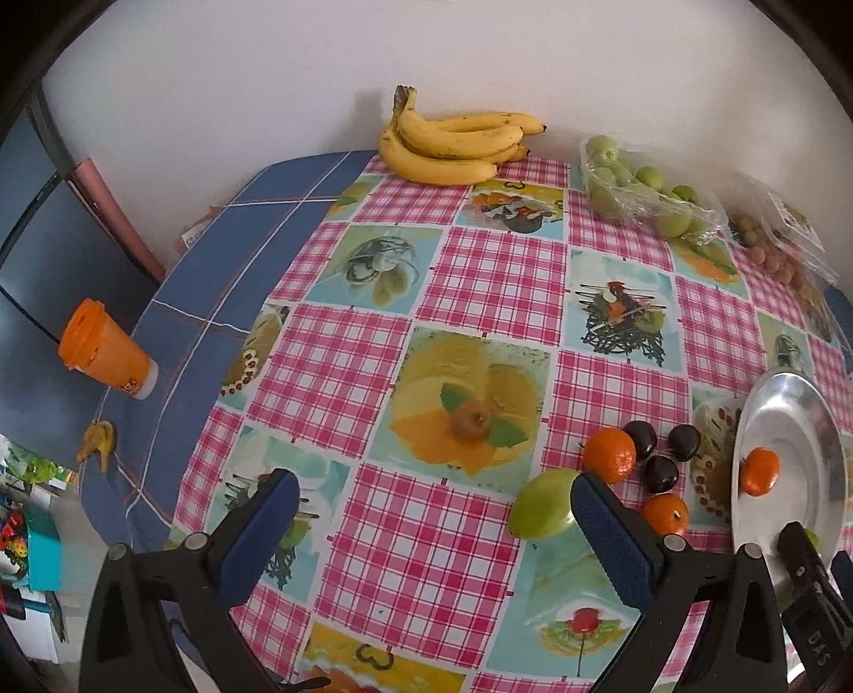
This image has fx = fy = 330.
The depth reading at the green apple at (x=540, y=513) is 16.6 cm.
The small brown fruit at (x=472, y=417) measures 2.6 cm across.
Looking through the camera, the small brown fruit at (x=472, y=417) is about 20.8 cm away.
